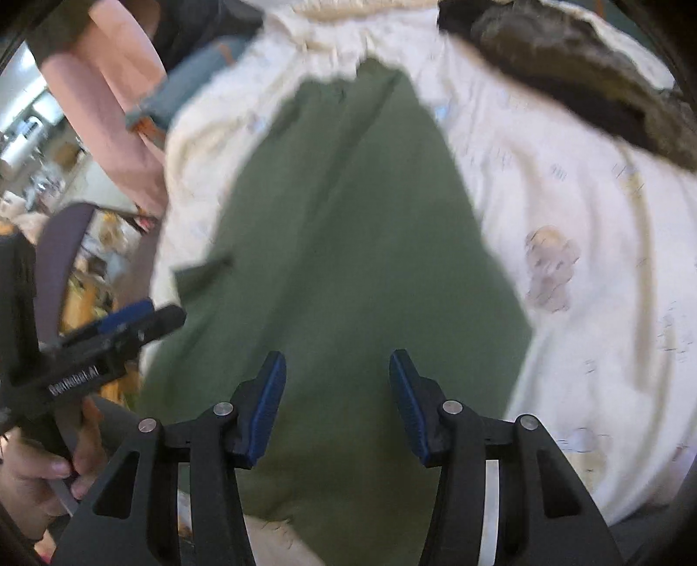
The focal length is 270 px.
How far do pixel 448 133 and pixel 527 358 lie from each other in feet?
0.778

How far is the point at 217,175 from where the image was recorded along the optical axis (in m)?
0.373

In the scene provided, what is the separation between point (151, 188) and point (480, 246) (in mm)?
883

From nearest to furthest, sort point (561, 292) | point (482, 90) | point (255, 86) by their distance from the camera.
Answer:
point (561, 292)
point (482, 90)
point (255, 86)

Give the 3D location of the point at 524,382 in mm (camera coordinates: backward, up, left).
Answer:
(-134, -59, -120)

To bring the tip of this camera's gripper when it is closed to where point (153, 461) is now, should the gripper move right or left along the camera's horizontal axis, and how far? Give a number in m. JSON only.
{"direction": "left", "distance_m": 0.052}

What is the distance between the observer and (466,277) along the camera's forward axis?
0.155 metres

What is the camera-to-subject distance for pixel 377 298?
168 mm

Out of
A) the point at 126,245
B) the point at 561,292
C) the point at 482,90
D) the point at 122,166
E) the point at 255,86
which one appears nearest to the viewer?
the point at 561,292

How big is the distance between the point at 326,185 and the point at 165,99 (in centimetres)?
47.9

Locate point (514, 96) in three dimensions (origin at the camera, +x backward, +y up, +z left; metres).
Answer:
(-0.212, 0.242, -0.221)

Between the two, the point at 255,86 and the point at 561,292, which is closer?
the point at 561,292

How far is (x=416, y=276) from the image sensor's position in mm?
164

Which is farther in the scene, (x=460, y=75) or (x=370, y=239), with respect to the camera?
(x=460, y=75)

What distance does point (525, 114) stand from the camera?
19.9 centimetres

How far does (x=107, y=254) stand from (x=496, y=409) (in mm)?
2412

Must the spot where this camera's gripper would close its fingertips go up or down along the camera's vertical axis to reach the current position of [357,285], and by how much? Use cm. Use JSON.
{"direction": "up", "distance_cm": 3.9}

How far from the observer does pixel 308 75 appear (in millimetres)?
421

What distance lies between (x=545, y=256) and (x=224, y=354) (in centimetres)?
25.7

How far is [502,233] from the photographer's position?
18.0cm

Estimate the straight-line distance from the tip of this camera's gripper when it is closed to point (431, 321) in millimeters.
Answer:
62

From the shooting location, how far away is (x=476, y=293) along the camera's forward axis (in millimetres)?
151

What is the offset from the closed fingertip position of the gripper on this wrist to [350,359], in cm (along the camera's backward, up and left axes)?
(-3.1, -0.6, -0.7)

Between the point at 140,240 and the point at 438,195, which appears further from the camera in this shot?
the point at 140,240

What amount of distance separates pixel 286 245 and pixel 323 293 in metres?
0.052

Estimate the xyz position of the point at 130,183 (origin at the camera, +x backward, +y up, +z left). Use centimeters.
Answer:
(-59.6, 32.8, 63.9)

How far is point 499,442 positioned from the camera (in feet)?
0.201
